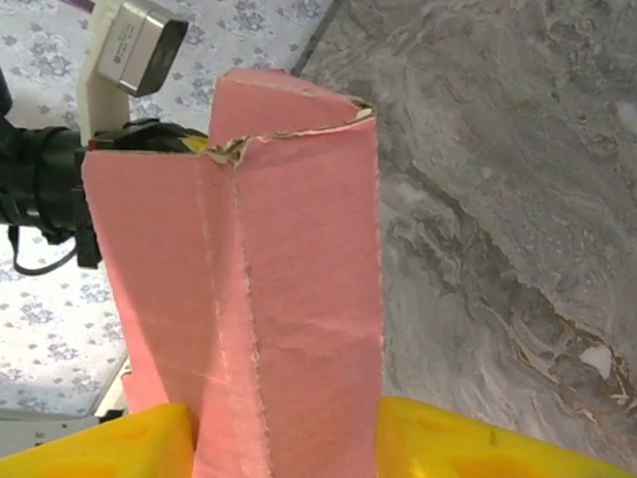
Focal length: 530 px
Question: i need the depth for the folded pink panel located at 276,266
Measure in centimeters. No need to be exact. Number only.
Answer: 8

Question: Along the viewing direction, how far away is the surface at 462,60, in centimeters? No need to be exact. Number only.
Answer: 54

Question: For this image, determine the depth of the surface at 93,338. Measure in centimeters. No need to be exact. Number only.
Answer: 83

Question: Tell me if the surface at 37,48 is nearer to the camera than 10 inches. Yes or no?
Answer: no

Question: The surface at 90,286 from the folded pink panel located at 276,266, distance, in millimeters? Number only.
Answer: 782

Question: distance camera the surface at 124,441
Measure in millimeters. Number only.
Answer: 74

